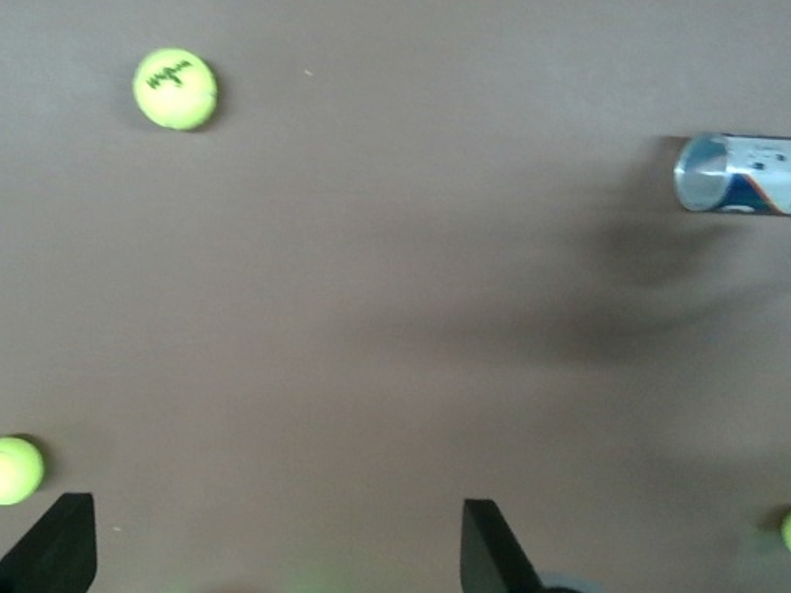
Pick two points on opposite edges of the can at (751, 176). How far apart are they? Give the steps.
Physical size ≈ 7.3 cm
Edges: (750, 213), (754, 136)
Size in the image = √((754 - 750)² + (213 - 136)²) = 77 px
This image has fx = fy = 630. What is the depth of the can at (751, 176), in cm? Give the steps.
Depth = focal length × physical size / size in the image = 630 × 7.3 / 77 = 59.7 cm
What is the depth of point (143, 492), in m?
0.69
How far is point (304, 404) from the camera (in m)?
0.68
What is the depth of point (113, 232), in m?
0.62
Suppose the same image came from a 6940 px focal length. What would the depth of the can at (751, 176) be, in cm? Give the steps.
Depth = focal length × physical size / size in the image = 6940 × 7.3 / 77 = 657.9 cm
